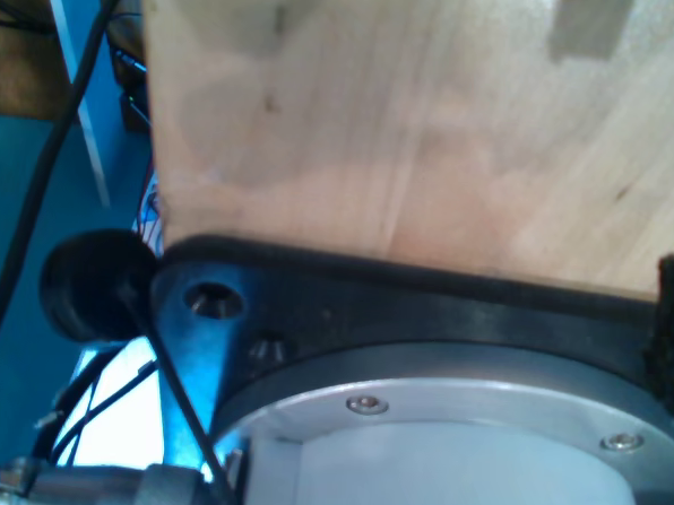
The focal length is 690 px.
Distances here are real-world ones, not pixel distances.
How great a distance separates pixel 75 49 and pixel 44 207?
0.918 ft

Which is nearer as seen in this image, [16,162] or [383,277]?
[383,277]

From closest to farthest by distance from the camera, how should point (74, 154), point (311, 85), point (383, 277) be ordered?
point (311, 85), point (383, 277), point (74, 154)

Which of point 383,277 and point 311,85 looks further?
point 383,277

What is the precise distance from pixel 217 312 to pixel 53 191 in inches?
42.90

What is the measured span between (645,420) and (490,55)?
0.083 metres

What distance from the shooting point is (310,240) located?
12.9 centimetres

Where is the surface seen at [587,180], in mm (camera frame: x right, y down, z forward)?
(41, -12, 114)

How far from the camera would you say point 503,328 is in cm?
13.5

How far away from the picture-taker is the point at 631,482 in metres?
0.159

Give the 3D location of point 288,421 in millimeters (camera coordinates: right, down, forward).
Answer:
(-10, 36, 148)

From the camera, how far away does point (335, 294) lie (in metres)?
0.133

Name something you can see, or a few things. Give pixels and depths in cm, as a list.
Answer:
- black mount plate (338,303): 13.5 cm
- wooden board (417,111): 10.6 cm

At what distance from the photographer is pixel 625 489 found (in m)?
0.153

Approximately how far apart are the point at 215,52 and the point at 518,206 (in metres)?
0.056

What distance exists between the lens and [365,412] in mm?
143

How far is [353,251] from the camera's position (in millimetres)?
130

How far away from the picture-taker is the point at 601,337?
135mm
